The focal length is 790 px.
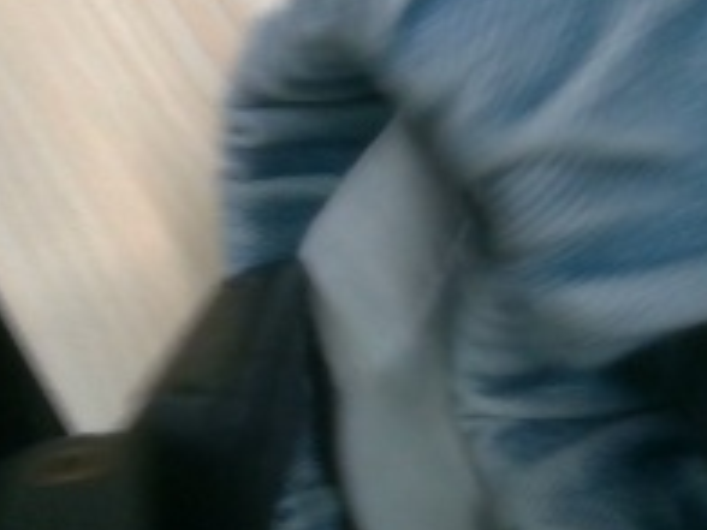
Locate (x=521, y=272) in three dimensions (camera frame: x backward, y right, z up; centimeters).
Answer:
(-8.2, 1.8, -0.1)

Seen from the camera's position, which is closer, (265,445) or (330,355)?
(265,445)

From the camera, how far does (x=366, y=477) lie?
96 mm

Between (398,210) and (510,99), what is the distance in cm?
1.9

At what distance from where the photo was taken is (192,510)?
68 millimetres

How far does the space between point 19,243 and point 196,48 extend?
0.04 m

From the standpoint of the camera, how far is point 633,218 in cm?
7.9

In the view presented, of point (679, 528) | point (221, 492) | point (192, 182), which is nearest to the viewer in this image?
point (221, 492)

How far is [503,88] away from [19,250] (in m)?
0.09

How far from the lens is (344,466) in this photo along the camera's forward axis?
0.319ft

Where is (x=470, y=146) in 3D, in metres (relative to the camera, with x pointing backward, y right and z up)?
(-0.083, 0.013, 0.013)

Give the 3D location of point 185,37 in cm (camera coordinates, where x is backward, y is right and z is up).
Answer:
(-14.1, -2.9, 4.0)

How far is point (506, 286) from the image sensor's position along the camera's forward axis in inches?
3.41

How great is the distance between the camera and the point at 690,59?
0.08 meters

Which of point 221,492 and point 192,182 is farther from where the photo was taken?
point 192,182

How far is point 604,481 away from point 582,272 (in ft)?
0.09

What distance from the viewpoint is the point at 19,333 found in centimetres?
12.8

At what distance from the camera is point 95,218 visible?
132 mm

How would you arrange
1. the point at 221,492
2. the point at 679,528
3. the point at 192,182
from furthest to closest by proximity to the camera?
the point at 192,182
the point at 679,528
the point at 221,492

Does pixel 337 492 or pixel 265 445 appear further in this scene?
pixel 337 492

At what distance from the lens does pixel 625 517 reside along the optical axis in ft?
0.29

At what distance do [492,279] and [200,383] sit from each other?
0.04 metres

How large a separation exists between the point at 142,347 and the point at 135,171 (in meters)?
0.03
